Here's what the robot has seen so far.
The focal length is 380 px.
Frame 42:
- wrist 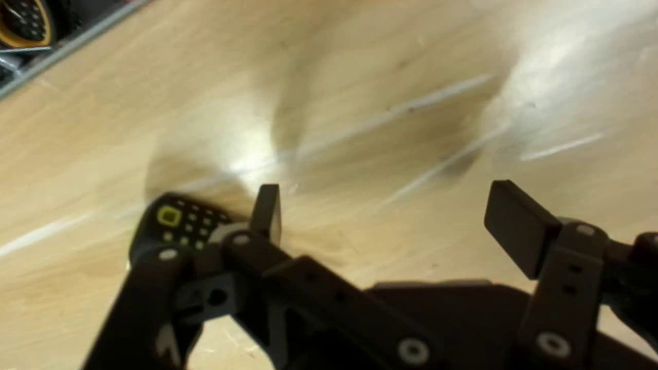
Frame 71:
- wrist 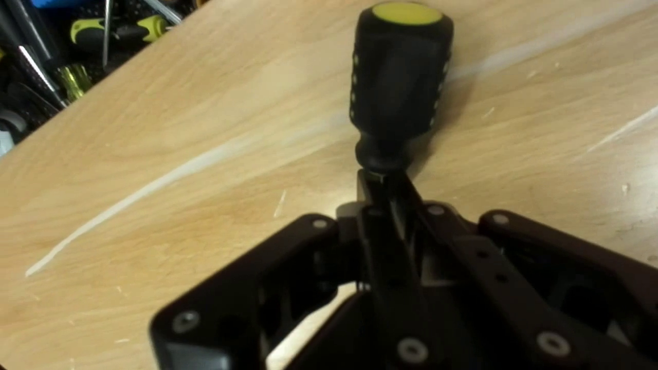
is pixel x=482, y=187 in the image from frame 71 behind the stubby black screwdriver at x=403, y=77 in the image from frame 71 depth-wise Yep.
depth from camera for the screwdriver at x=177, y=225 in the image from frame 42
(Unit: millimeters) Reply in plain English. The screwdriver at x=177, y=225 in the image from frame 42 sits 160 mm from the camera.
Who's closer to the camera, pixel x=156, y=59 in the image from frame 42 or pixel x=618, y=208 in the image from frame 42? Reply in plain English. In the depth comparison of pixel x=156, y=59 in the image from frame 42 and pixel x=618, y=208 in the image from frame 42, the closer one is pixel x=156, y=59 in the image from frame 42.
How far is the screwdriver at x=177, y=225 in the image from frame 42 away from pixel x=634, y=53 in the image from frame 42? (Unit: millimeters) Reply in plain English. The distance from the screwdriver at x=177, y=225 in the image from frame 42 to pixel x=634, y=53 in the image from frame 42 is 188 mm.
